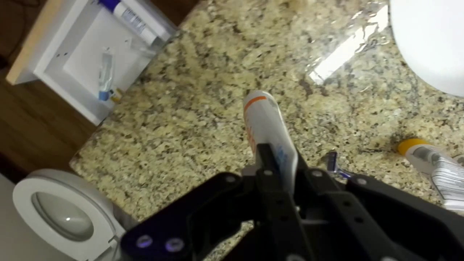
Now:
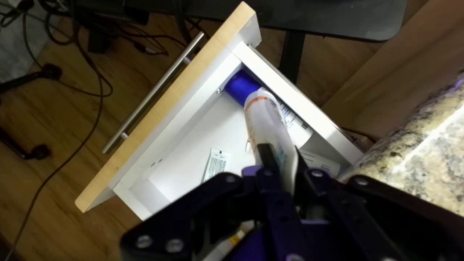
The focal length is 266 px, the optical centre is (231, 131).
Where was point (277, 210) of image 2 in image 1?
on the gripper
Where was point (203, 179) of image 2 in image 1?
[100, 68]
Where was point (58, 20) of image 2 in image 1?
out of view
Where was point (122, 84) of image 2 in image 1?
out of view
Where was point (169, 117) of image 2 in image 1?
[55, 19]
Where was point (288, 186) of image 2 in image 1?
on the gripper
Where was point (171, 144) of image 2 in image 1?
[67, 40]
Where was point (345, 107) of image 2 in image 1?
hidden
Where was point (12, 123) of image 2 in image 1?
out of view
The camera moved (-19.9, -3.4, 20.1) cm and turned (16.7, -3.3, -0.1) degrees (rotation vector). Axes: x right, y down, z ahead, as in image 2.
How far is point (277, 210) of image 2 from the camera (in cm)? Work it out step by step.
Match in image 1: it moves with the camera, so can't triangulate
Estimated depth ≈ 9.2 cm
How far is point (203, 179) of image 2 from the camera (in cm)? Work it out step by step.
Match in image 1: (100, 68)
Lens distortion: small
With the camera's turn undone = (100, 68) rotated by (-16.7, 3.3, 0.1) degrees = (122, 147)
Shift in x = 122 - 203 = -81 px
Pixels from centre = 122 - 231 = -109 px
Depth = (focal length * move right - pixels from centre * move ahead) / shift = (266 * (-19.9) - (-109) * 20.1) / (-81) = (-5293.4 - (-2190.9)) / (-81) = -3102.5 / (-81) = 38.3 cm
